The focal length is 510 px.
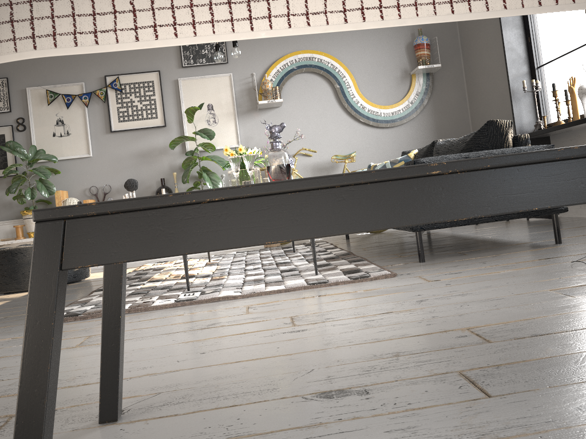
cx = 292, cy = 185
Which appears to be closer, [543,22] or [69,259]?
[69,259]

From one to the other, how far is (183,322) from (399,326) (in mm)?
900

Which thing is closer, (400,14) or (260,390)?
(400,14)

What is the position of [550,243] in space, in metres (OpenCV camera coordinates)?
(1.53, 0.35, 3.01)

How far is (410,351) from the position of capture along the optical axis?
4.34 ft

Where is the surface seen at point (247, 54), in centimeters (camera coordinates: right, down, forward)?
(-50, -143, 552)

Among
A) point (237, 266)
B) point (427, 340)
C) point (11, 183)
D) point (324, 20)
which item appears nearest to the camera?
point (324, 20)

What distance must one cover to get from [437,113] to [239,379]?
4911mm

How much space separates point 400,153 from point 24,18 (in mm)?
5281

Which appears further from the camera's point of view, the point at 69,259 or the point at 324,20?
the point at 69,259

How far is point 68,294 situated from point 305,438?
9.51ft

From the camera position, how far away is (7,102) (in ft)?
17.3

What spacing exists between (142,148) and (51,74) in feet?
4.02

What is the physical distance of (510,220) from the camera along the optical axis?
485 cm

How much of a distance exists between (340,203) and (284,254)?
3.37 metres

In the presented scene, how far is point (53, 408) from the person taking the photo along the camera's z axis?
2.34ft

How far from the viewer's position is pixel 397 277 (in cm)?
247

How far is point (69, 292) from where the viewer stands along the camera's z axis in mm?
3423

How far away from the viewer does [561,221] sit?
13.9ft

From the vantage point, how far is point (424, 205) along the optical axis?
766mm

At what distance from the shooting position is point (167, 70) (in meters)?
5.44

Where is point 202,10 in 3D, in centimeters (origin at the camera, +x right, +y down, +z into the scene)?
(-10, -19, 56)

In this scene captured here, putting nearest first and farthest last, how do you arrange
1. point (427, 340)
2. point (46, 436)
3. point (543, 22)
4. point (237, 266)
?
point (46, 436)
point (427, 340)
point (237, 266)
point (543, 22)
